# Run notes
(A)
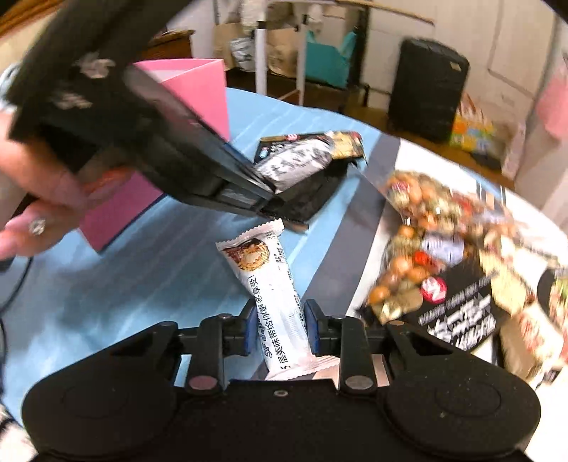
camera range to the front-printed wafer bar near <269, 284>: 0.138 m
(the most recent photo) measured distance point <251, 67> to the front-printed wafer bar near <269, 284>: 1.562 m
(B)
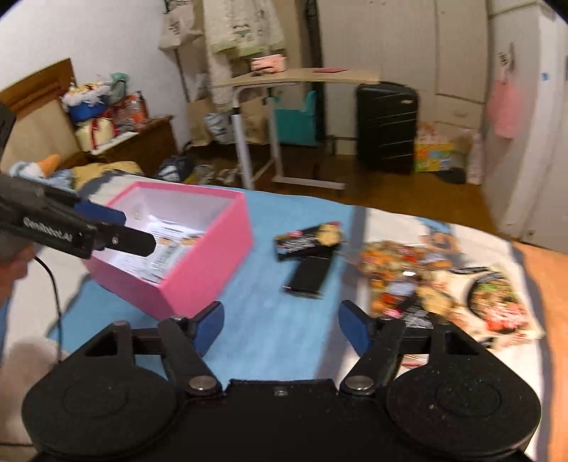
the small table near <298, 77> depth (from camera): 0.742 m
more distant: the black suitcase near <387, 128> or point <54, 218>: the black suitcase near <387, 128>
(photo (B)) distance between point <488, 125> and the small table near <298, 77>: 1.218 m
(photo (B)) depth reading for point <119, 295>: 0.389 m
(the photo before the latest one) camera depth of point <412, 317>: 0.123 m
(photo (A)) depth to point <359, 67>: 1.182 m
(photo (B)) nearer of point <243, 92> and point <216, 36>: point <216, 36>
